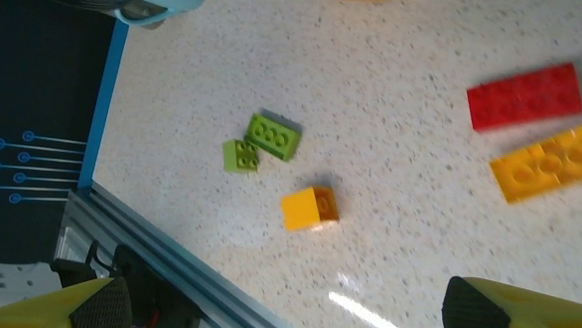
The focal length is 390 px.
Prompt: I need the approach-axis distance from the fingertips to the long orange-yellow brick @ <547, 162>. No need to be exact. Reply in plain English.
Response: Something like 146 mm.

Prompt: How much distance separates the camera from the flat red brick @ <524, 95>? No need to be exact. Reply in plain English.
Response: It's 254 mm away.

Prompt: How far is the small yellow brick @ <309, 207> beyond where the jaws currently end, along the gripper axis? No need to be exact. Reply in plain English.
Response: Estimated 215 mm.

Prompt: My fingers vs the flat red brick @ <524, 95>: how far apart, left to right? No need to be exact. Reply in plain English.
Response: My estimate is 159 mm right.

Prompt: Checking alignment with the long orange-yellow brick @ <547, 162>: does the arm go left or right? Reply in plain English.
Response: Right, as far as I can tell.

Prompt: Which way should I jog the tool to line it up with the small yellow brick @ <309, 207>, left or right? Reply in plain English.
Response: right

